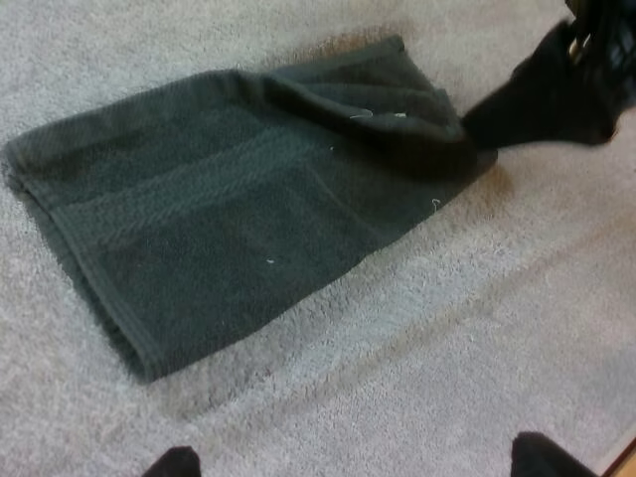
The towel at pixel [197, 203] has a width of 14 cm.
